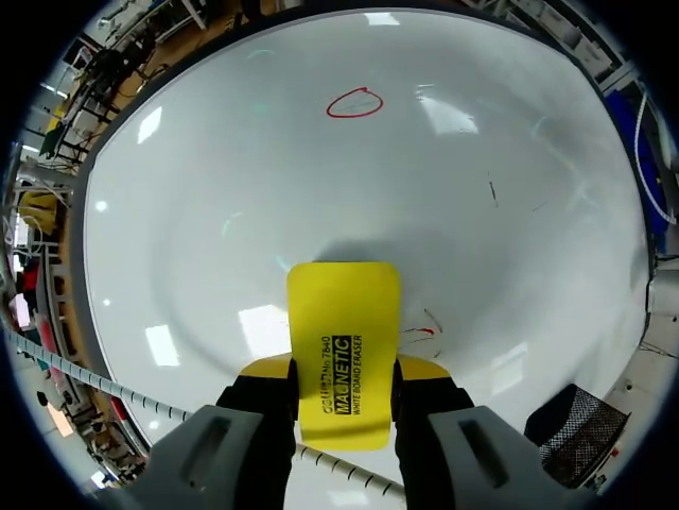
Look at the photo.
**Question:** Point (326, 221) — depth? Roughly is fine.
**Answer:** It's about 12 cm away.

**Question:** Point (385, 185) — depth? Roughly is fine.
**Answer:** It's about 12 cm away.

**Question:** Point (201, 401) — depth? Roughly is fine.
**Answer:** It's about 13 cm away.

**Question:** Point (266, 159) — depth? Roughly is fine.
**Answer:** It's about 13 cm away.

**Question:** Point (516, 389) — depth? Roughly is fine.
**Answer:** It's about 11 cm away.

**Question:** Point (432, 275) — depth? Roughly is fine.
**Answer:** It's about 12 cm away.

